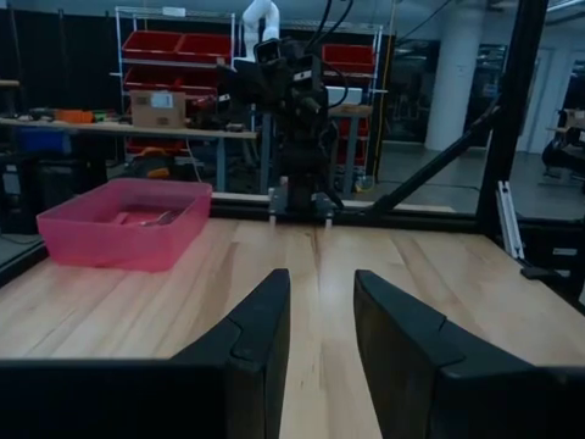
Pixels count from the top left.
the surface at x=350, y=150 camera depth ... 3.14m
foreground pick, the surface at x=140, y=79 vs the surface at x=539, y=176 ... the surface at x=140, y=79
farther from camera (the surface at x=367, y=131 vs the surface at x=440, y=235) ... the surface at x=367, y=131
